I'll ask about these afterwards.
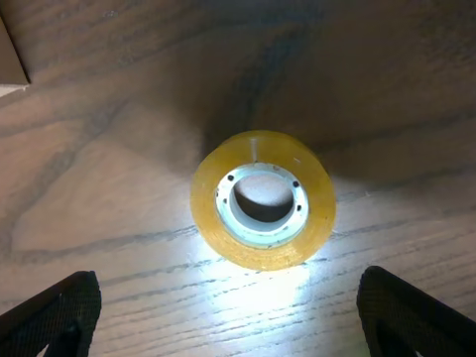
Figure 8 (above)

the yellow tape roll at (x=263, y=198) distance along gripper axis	5.2 centimeters
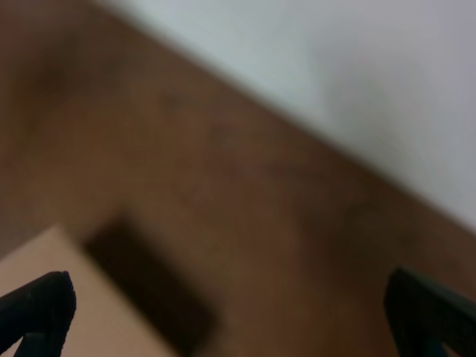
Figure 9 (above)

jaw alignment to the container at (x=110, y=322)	left by 10.5 centimeters, down by 16.8 centimeters
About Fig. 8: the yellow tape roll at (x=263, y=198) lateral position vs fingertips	right by 1.6 centimeters
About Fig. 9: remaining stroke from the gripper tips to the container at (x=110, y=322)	13.5 centimeters
